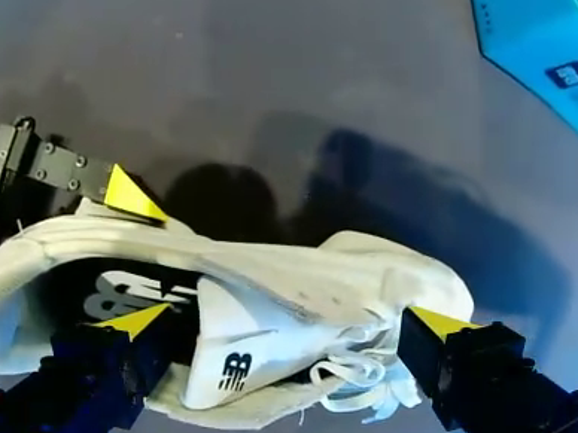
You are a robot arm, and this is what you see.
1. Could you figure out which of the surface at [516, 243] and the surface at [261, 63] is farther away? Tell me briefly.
The surface at [516, 243], by depth.
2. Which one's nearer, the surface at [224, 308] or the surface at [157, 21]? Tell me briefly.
The nearer one is the surface at [224, 308].
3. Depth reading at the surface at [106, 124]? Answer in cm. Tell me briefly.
I'd estimate 17.1 cm.
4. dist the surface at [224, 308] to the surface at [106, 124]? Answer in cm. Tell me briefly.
It's about 14.8 cm.
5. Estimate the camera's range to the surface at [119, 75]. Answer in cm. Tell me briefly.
17.1 cm or so.
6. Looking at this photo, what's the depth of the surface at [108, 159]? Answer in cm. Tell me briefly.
It's 17.3 cm away.
